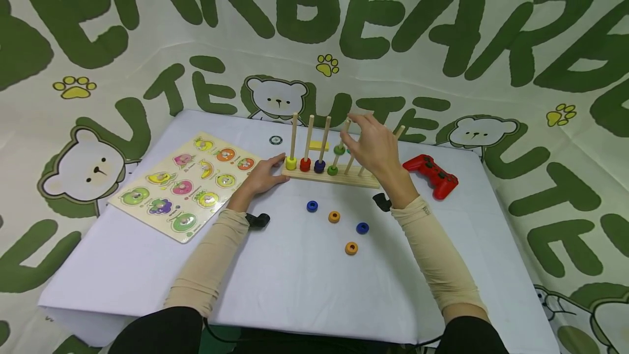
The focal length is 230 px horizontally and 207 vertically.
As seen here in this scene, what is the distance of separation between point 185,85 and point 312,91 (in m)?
0.366

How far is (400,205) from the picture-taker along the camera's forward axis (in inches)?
15.23

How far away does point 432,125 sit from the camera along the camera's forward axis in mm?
705

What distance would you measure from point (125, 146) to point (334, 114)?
554 millimetres

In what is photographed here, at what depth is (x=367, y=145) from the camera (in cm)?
40.3

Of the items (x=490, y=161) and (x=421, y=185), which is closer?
(x=421, y=185)

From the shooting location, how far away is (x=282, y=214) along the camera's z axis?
55.1 cm

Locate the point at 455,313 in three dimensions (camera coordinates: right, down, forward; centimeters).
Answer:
(19.0, 21.3, 31.9)

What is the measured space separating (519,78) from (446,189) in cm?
33.1

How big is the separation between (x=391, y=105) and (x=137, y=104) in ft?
2.162

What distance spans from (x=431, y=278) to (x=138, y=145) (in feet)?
2.469

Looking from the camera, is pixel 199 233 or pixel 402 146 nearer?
pixel 199 233

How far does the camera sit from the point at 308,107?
69.2 cm

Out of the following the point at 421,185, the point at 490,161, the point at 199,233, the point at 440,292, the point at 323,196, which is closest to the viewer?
the point at 440,292

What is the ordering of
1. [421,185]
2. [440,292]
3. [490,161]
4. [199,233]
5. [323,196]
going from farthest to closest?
[490,161] → [421,185] → [323,196] → [199,233] → [440,292]

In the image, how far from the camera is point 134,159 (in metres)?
0.591

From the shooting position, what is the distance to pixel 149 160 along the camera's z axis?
0.596 m

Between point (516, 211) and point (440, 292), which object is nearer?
point (440, 292)

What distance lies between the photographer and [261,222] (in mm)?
504

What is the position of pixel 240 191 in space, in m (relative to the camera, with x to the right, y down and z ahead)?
(-0.172, 0.036, 0.495)

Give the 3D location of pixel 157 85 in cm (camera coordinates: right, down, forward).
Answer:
(-40.4, -25.1, 56.6)

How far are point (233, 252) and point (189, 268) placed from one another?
0.252 feet

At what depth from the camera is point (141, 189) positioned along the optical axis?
543 mm
